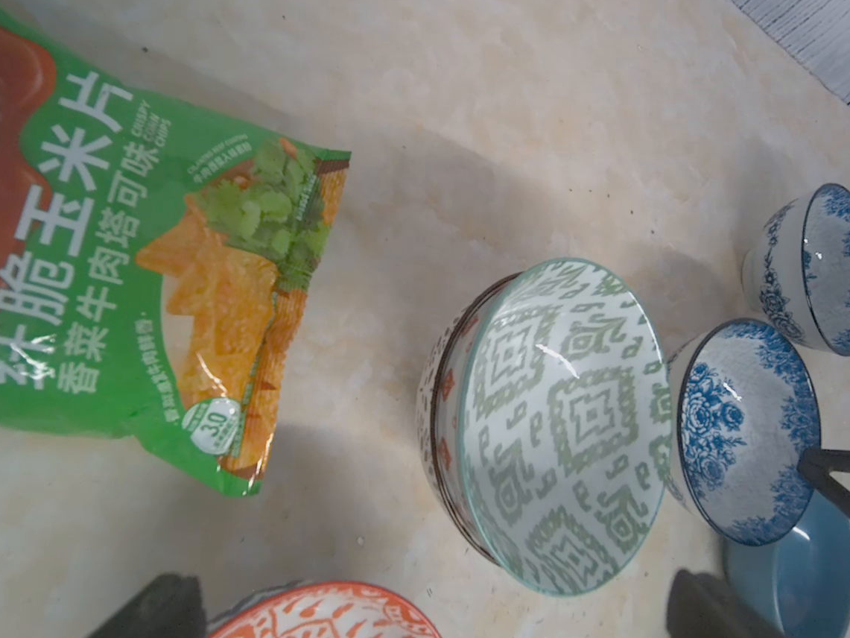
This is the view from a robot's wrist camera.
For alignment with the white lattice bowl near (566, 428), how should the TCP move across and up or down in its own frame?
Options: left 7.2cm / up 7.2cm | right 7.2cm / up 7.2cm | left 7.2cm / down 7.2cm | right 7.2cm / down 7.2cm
right 7.2cm / down 7.2cm
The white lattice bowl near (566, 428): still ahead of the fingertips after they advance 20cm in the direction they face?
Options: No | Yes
No
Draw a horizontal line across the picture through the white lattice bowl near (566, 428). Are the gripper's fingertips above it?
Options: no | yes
no
